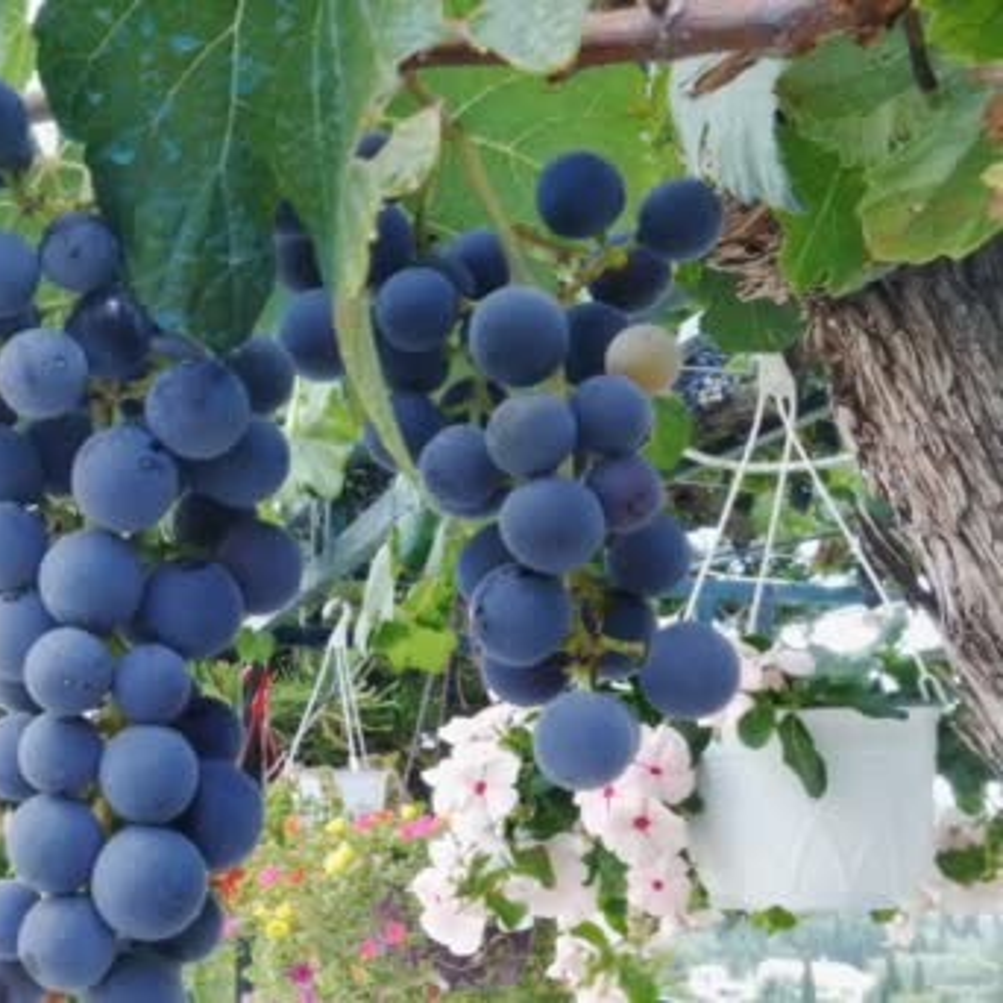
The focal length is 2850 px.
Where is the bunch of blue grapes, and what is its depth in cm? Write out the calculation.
Pixel: (544, 450)
Endpoints: (379, 139), (626, 761)
Apparent size = sqrt((626 - 379)^2 + (761 - 139)^2) = 669 px
Real size ≈ 13.4 cm
Distance from the camera = focal length * real size / apparent size = 2850 * 13.4 / 669 = 57.1 cm
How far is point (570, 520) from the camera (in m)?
0.549
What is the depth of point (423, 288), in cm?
55.3
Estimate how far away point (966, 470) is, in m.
0.793
